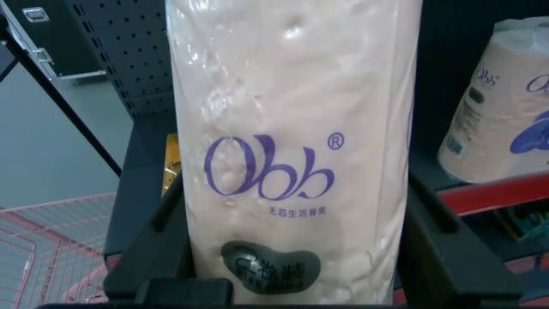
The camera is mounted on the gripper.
front-most of the point at (165, 83), the point at (512, 226):
the point at (165, 83)
nearer the camera, the point at (491, 118) or the point at (459, 93):
the point at (491, 118)
depth to the point at (109, 68):
0.498 m
depth reading for the point at (164, 68):
0.514 m
